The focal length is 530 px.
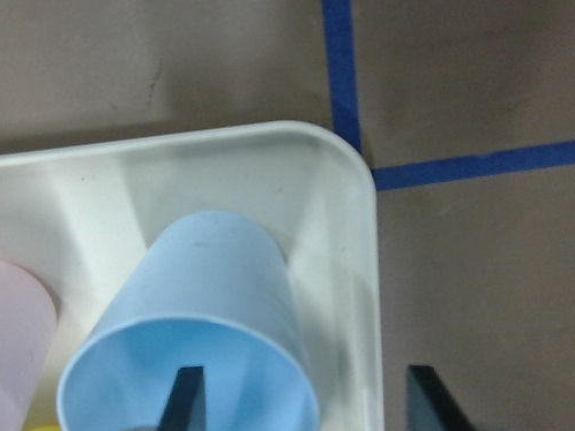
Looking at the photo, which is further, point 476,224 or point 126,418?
point 476,224

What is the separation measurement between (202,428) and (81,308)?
12.7cm

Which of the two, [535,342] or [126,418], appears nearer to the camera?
[126,418]

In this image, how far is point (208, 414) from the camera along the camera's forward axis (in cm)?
19.3

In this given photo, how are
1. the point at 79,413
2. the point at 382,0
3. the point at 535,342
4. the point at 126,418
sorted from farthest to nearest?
the point at 535,342 > the point at 382,0 > the point at 79,413 > the point at 126,418

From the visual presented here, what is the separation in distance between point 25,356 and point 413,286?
0.163 metres

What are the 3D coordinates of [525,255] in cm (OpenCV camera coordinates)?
(10.4, 1.7, 23.6)

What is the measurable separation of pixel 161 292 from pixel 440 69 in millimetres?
128

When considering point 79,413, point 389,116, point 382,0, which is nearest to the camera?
point 79,413

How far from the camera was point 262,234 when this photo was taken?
0.217 metres

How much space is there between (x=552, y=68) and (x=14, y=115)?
204 millimetres

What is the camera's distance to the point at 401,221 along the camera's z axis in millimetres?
228

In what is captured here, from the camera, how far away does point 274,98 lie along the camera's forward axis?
0.661 feet

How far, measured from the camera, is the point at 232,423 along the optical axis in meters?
0.188

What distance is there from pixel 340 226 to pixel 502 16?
0.099 m

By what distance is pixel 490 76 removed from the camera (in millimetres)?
199

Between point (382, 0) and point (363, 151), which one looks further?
point (363, 151)

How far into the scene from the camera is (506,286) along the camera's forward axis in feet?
0.801

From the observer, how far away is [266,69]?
7.72 inches

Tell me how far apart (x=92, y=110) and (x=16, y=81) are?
0.030m

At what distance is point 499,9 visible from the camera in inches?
7.41

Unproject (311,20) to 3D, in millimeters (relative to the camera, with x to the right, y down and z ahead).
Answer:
(8, -70, 188)

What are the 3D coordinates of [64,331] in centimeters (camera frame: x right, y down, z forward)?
(-10.4, 5.4, 24.7)
